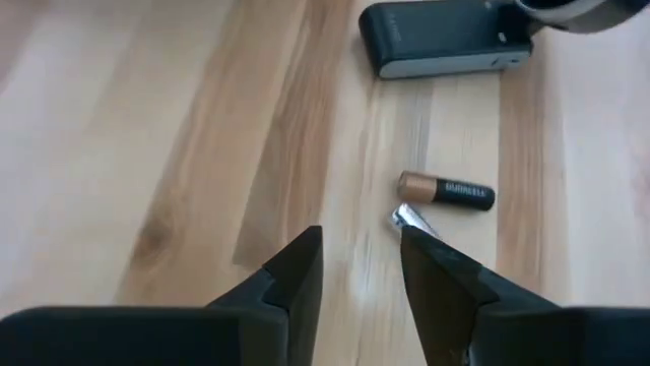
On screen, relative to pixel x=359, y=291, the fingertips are higher.
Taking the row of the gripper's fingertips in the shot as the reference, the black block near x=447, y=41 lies above it.
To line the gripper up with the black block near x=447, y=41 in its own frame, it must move 2.6 inches up.
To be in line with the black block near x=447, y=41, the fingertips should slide 2.3 inches right.
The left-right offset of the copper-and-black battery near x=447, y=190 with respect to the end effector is 2.0 inches right.
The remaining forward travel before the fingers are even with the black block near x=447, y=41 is 4.4 inches.
